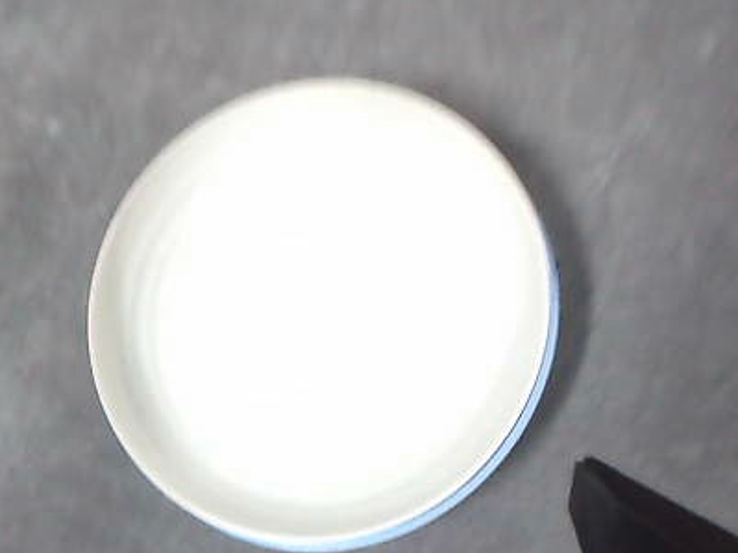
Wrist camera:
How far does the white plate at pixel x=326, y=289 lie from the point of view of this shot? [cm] It's about 37.9 cm away.
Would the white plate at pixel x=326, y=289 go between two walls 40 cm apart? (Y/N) Y.
